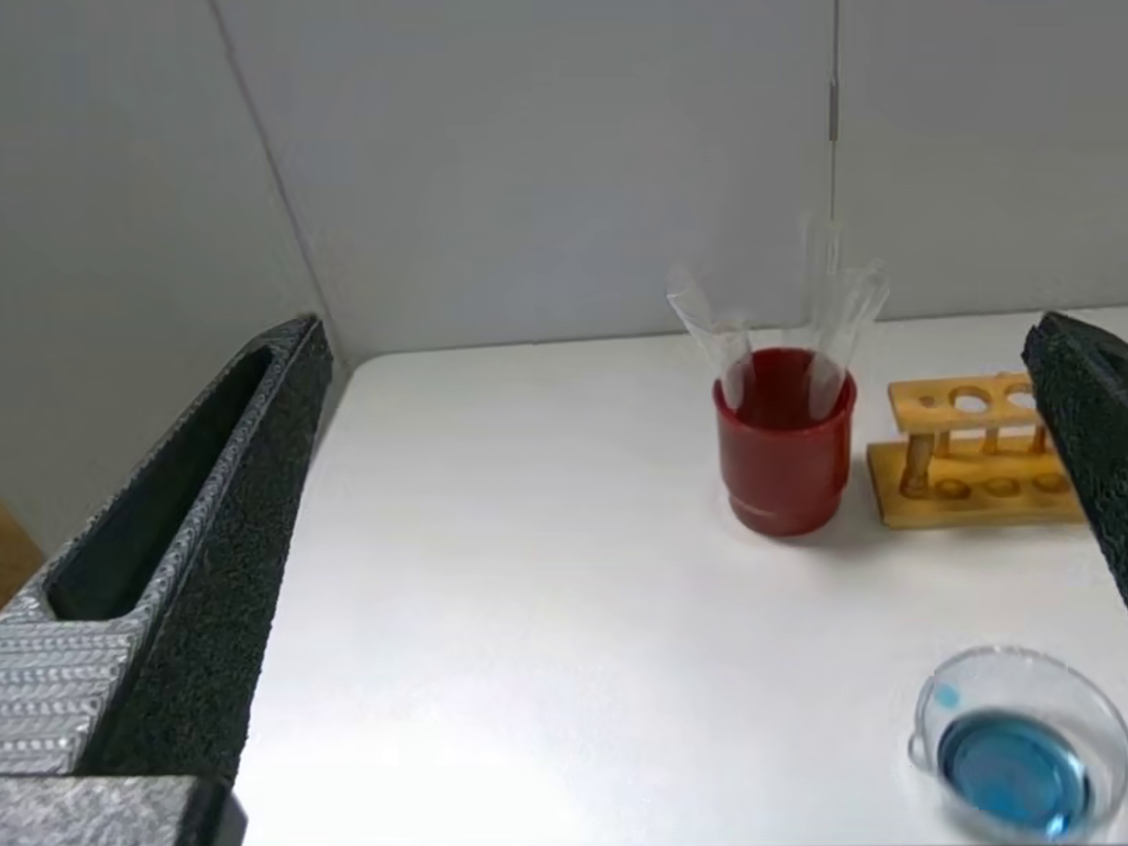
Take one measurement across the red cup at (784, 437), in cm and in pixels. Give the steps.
True size ~ 11.4 cm
Opposite edges: (784, 347), (784, 535)
Apparent size = 535 - 347 = 188 px
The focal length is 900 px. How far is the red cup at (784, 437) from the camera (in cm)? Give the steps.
Depth = focal length * true size / apparent size = 900 * 11.4 / 188 = 54.6 cm
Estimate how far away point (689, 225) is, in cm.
68.2
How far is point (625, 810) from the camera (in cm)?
42.4
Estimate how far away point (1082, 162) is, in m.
0.627
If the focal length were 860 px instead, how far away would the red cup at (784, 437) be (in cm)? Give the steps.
Depth = focal length * true size / apparent size = 860 * 11.4 / 188 = 52.1 cm
